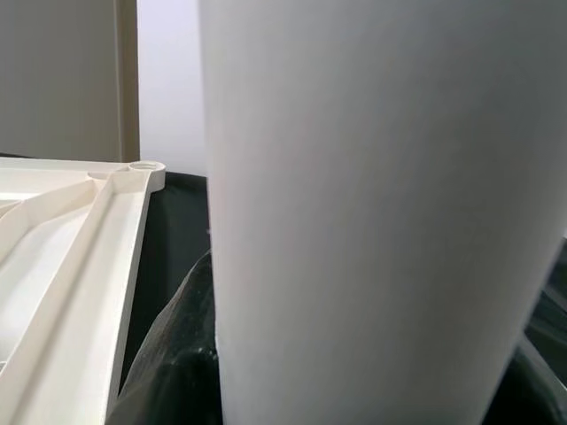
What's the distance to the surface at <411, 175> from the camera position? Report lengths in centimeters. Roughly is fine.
5 cm from the camera.

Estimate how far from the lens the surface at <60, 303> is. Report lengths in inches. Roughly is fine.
I'd say 10 in.

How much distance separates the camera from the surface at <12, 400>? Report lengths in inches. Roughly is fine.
Estimated at 7 in.

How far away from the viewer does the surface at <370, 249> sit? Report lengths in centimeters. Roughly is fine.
5 cm, roughly.

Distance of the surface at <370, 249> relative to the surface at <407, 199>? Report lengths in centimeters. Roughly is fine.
Estimated: 1 cm.

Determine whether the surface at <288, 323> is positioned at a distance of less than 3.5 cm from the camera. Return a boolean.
false

